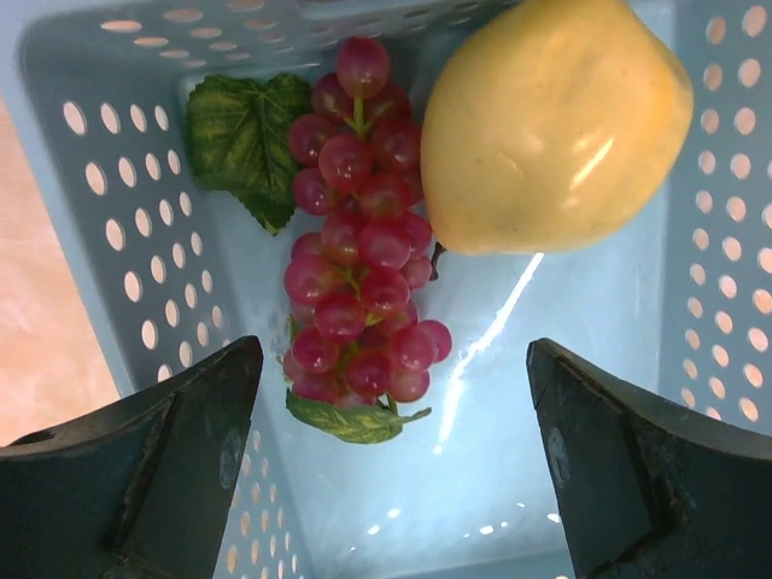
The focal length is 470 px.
Input: Hooking the blue basket at (177, 272) and towing it leftward across the picture would take it which way, toward the centre or away from the centre?
Output: away from the centre
Input: Which sideways error, left or right from the camera's view, does the gripper have when the yellow pear-like fruit at (559, 111) is the reference?
Output: left
